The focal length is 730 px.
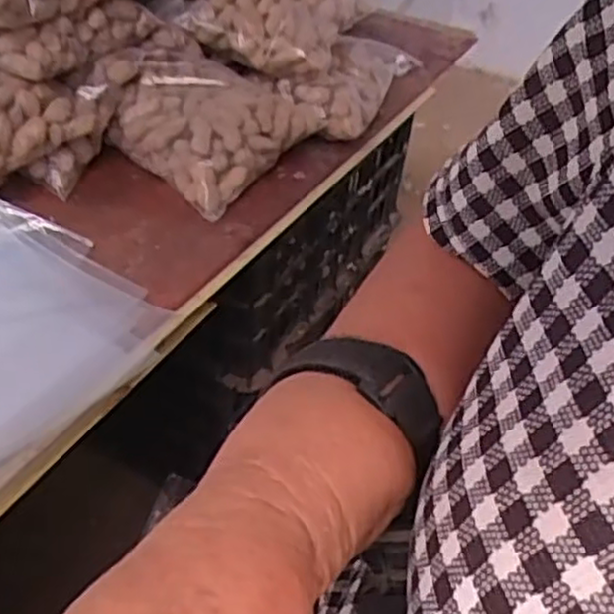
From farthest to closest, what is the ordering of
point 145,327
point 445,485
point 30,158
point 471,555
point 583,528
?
point 30,158 → point 145,327 → point 445,485 → point 471,555 → point 583,528

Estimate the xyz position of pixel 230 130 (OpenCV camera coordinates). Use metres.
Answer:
(-0.065, -0.151, 0.635)

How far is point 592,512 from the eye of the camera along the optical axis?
5.78 inches

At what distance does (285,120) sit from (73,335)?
276 millimetres

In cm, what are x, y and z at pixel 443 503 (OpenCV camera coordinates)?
(3.5, 5.1, 18.7)

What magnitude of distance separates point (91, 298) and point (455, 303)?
1.088 ft

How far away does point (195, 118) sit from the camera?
0.633 m

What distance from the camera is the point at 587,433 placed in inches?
6.09

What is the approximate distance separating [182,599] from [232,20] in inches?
24.29

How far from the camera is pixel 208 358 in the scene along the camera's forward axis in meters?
0.835

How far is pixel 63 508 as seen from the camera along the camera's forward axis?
1.007 meters

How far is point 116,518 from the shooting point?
104.2cm

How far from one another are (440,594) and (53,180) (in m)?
0.546

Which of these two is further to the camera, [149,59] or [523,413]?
[149,59]

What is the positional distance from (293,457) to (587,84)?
0.490 feet

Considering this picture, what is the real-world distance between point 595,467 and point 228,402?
757 mm

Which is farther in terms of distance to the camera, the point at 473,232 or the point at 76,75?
the point at 76,75

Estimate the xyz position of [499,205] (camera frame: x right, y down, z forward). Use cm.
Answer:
(7.2, -3.8, 27.3)

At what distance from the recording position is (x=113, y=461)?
1.030m

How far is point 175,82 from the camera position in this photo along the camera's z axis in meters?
0.653

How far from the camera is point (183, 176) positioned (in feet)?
2.073

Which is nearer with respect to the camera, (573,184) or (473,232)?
(573,184)

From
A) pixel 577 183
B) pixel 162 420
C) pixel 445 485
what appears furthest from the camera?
pixel 162 420
